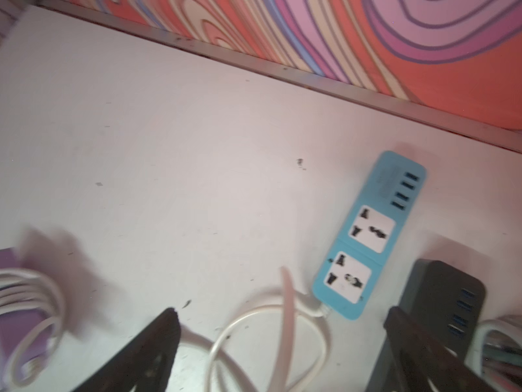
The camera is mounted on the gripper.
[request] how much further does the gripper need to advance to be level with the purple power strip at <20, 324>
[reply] 79 millimeters
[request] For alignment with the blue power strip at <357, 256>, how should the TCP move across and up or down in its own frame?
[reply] right 74 millimeters, down 58 millimeters
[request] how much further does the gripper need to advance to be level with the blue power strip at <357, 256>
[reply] 105 millimeters
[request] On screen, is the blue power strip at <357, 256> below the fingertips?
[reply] no
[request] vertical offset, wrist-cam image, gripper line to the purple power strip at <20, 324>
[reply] down 120 millimeters
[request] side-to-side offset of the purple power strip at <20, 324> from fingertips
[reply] left 265 millimeters
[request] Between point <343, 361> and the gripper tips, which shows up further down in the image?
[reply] point <343, 361>
